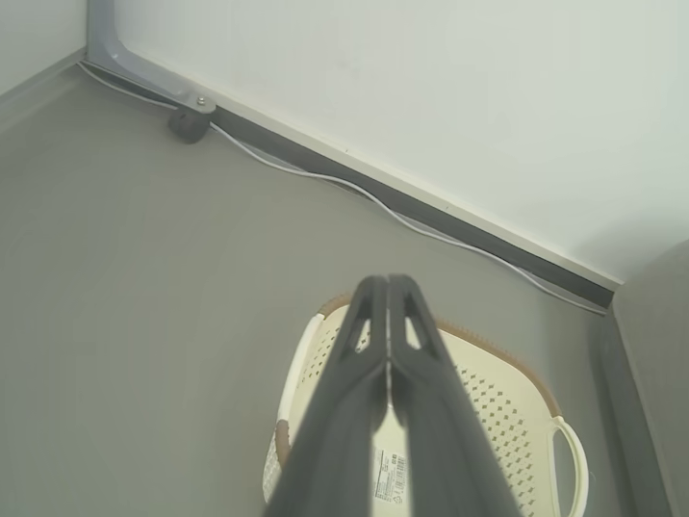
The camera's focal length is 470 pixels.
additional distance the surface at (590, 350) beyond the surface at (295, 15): 0.128 meters
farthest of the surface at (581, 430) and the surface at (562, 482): the surface at (581, 430)
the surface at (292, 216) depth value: 0.814 meters
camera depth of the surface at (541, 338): 0.830 meters
